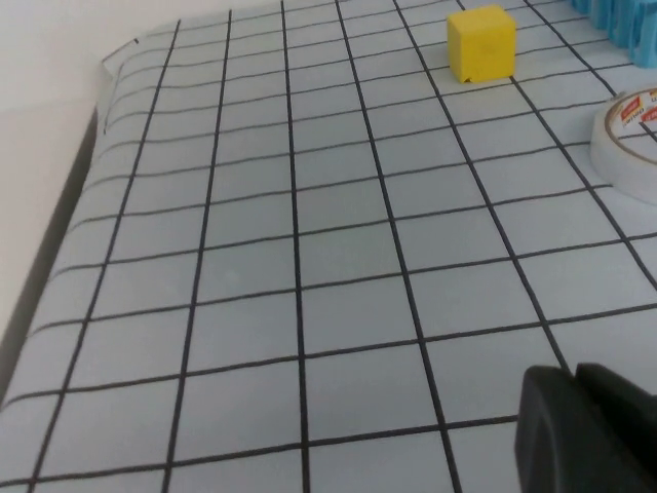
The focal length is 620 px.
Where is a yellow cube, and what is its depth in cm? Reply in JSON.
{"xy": [480, 41], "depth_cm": 44.6}
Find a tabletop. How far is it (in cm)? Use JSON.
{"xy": [308, 258], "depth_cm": 33.6}
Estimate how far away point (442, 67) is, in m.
0.501
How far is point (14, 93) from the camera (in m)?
0.606
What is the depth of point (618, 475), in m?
0.076
